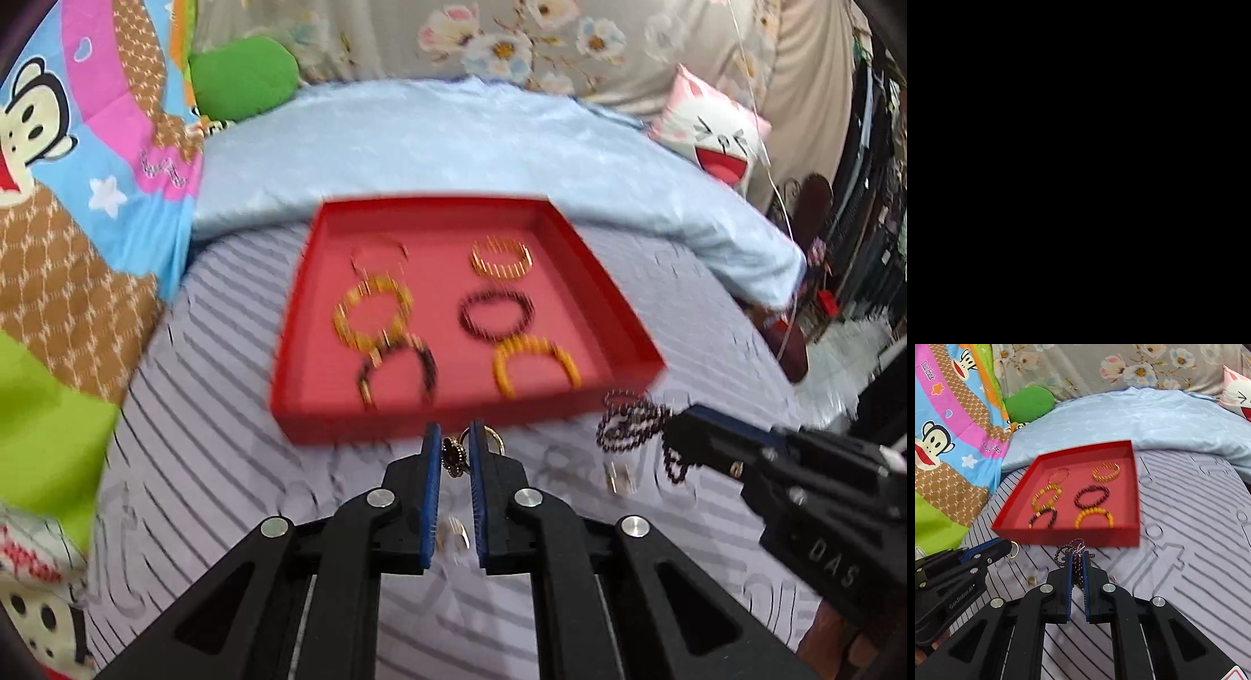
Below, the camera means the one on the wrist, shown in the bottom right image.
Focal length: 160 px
Tell me which of the surface at (1111, 594) and the surface at (962, 520) is more distant from the lens.
a: the surface at (962, 520)
b: the surface at (1111, 594)
a
what is distance of the surface at (987, 598) to the camera
a: 8 in
b: 18 in
a
How far away from the viewer does the surface at (1167, 569) sit?
a: 17 in
b: 11 in
c: 7 in
c
How much further away from here is the surface at (1085, 410) than the surface at (1090, 598)?
a: 11 in
b: 23 in
b
From the camera, how far is the surface at (1126, 520)?
a: 10 in
b: 15 in
a
